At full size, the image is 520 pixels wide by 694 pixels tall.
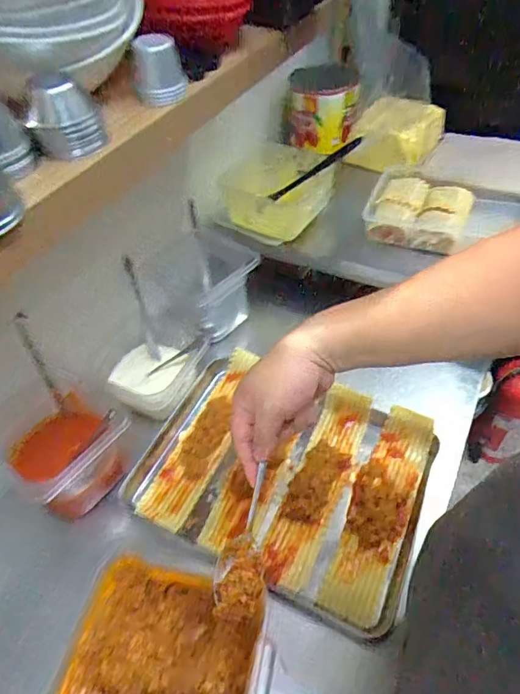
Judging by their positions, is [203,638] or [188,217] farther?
[188,217]

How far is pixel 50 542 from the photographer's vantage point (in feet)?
2.212

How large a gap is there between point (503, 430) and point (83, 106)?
135.2 cm

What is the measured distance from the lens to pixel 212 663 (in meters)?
0.452

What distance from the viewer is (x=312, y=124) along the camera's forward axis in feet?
3.278

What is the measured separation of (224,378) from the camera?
81.4cm

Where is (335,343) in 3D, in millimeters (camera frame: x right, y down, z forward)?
(68, -4, 420)

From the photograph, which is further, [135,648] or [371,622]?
[371,622]

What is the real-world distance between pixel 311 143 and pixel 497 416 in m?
0.893

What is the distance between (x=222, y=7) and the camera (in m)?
0.463

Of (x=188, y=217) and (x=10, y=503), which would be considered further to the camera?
(x=188, y=217)

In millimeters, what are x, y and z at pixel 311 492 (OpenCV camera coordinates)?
(73, 206, 661)

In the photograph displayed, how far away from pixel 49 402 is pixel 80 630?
0.334 meters

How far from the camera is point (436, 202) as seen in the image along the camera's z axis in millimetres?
863

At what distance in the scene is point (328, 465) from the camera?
68.8 centimetres

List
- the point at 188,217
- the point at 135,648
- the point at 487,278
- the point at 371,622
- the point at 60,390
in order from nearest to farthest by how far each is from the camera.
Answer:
1. the point at 487,278
2. the point at 135,648
3. the point at 371,622
4. the point at 60,390
5. the point at 188,217

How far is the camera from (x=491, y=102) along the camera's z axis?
1.025 m

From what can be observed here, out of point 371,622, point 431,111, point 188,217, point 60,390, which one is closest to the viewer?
point 371,622

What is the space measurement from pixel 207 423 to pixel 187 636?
0.335 meters

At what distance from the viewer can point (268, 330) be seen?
3.051 feet

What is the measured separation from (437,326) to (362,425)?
0.356 metres

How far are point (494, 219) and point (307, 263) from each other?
1.103 ft

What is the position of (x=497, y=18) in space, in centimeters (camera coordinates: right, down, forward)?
(34.6, -47.8, 68.0)
